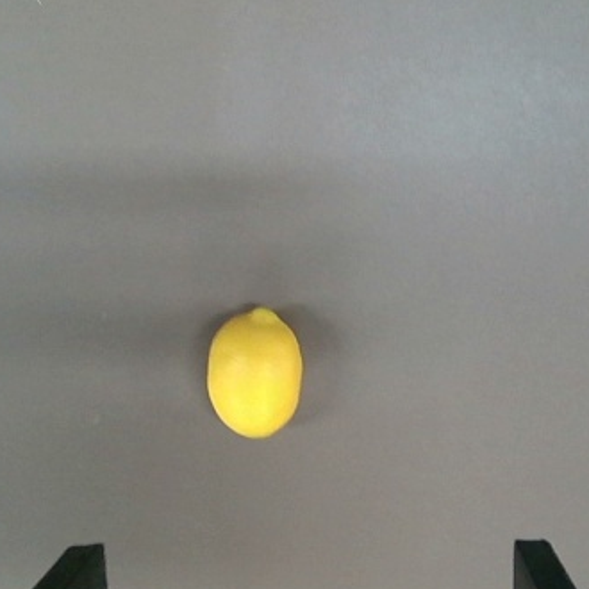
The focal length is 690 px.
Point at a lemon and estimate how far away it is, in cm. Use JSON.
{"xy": [254, 375], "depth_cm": 45.9}
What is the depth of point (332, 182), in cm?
48.7
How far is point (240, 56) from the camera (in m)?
0.467
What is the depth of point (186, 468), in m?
0.534
